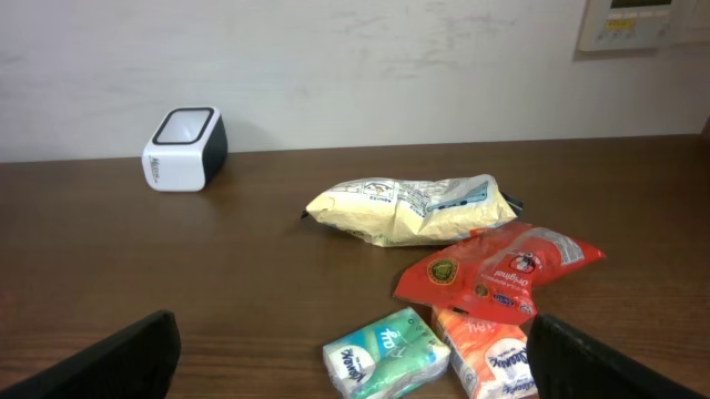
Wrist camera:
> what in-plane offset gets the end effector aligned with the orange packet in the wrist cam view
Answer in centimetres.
8.9 centimeters right, then 11.6 centimeters down
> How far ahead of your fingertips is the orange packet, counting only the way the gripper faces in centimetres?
around 10.6 centimeters
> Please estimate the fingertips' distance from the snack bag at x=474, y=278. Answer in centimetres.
around 20.6 centimeters
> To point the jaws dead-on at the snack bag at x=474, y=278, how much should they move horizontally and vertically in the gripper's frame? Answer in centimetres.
9.3 centimeters right, then 10.0 centimeters down
